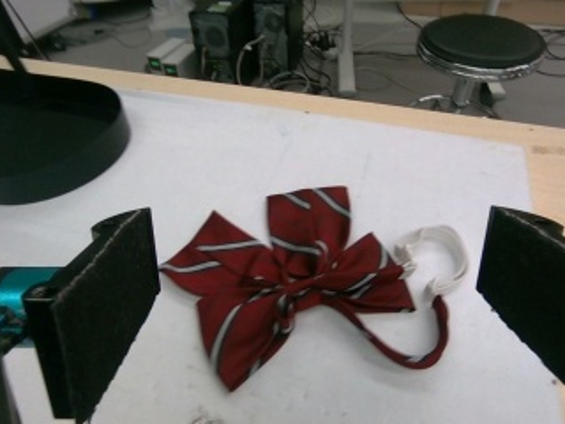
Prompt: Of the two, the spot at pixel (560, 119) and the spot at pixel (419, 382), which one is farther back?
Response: spot at pixel (560, 119)

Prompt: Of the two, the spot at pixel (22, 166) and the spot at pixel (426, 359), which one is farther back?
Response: spot at pixel (22, 166)

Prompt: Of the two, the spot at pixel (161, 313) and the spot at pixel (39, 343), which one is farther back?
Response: spot at pixel (161, 313)

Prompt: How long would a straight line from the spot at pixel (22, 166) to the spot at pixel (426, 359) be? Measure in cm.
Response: 36.1

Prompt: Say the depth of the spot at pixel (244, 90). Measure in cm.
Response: 46.4

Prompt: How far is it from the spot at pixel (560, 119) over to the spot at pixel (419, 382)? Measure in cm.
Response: 171.8

